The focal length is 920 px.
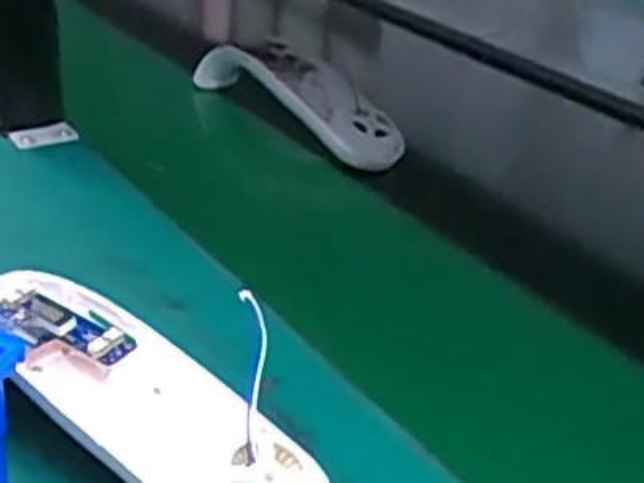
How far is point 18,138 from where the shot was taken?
61.4cm

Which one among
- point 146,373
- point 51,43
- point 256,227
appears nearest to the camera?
point 146,373

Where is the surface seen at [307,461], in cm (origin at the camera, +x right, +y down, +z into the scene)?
(-0.5, 7.7, 32.4)

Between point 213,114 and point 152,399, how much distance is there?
43.7cm

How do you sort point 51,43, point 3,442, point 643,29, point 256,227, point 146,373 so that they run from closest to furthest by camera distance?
point 3,442 < point 146,373 < point 51,43 < point 256,227 < point 643,29

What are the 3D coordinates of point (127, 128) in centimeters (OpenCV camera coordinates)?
(-16.2, -9.4, 76.1)

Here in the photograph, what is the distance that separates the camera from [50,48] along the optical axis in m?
0.675

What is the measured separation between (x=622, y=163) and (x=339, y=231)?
5.295 ft

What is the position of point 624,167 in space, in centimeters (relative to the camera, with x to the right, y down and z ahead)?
(69.4, -17.1, 213.2)

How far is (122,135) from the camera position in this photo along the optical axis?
764mm

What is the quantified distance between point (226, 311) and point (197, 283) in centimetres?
1.9

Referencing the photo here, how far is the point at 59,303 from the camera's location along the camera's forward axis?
36.5cm

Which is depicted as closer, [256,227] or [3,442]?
[3,442]

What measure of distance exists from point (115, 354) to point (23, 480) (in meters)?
0.056

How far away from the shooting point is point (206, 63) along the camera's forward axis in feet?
2.368

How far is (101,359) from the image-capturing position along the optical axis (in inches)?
13.42

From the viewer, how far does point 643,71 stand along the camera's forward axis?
177.8 cm

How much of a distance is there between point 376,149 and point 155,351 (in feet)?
0.946

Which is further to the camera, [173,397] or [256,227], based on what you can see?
[256,227]

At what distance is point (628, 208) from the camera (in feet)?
7.082

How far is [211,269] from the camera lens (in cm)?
45.0

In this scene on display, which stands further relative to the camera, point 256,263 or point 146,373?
point 256,263

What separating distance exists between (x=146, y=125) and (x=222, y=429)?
1.625ft
